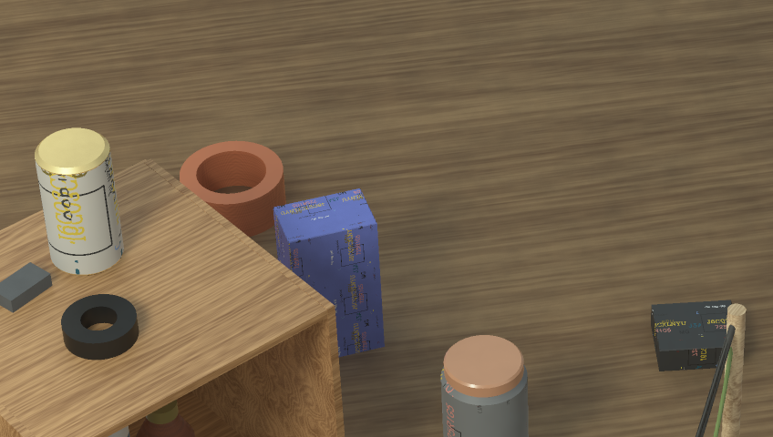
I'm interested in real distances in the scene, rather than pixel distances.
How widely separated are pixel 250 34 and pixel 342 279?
0.604 meters

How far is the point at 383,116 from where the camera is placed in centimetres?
298.7

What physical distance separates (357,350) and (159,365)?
44.7 cm

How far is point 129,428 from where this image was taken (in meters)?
2.587

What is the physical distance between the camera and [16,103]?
3.039 m

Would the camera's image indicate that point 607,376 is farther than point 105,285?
Yes

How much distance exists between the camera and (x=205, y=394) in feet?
8.526

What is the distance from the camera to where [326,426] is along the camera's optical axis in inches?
94.65

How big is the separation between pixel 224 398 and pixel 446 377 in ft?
0.837

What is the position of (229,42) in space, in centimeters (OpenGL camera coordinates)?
(-18.6, 20.9, -311.6)

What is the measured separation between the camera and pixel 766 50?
3.054m

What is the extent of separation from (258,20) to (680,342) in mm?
782

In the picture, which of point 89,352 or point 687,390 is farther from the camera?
point 687,390

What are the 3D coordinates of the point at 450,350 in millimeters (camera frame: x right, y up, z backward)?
(60, -122, -2442)

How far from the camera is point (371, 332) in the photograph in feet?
8.725

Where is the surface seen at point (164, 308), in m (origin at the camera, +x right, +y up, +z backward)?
(-0.195, -0.079, -2.313)

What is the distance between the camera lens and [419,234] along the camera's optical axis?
9.241 ft

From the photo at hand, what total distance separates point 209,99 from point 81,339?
2.657ft

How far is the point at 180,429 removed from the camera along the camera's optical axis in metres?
2.408

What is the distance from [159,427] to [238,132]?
64.5 centimetres
